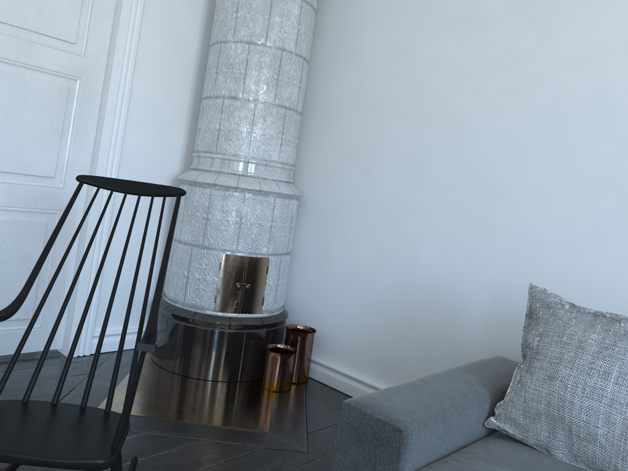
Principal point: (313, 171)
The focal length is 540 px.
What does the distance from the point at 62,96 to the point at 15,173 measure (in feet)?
1.50

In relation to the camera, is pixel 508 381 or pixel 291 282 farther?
pixel 291 282

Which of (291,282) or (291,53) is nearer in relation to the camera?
(291,53)

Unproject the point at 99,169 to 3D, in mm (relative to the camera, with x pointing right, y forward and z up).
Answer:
(-1164, 2925, 8)

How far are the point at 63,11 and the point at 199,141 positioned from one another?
967 mm

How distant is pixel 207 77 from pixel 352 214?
3.76 feet

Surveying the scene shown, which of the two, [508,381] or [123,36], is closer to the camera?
[508,381]

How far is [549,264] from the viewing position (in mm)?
2302

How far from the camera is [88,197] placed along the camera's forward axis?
2.95m

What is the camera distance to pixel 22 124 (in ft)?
8.88

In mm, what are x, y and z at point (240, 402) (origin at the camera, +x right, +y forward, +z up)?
(-354, 2609, -1115)

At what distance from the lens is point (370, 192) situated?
2.99 metres

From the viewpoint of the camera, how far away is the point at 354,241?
303 centimetres

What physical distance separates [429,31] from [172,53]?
1505mm

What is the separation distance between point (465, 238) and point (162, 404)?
1598 millimetres

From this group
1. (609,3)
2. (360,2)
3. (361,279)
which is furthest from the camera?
(360,2)

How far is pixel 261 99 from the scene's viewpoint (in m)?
2.98

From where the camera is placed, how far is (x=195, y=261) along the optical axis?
114 inches

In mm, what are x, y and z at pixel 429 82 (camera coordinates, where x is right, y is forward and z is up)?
(604, 2821, 463)

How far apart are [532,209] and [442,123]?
2.06 feet

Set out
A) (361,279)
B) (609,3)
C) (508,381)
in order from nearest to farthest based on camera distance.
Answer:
(508,381) → (609,3) → (361,279)

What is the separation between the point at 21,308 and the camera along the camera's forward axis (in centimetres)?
277

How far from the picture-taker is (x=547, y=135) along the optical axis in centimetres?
237
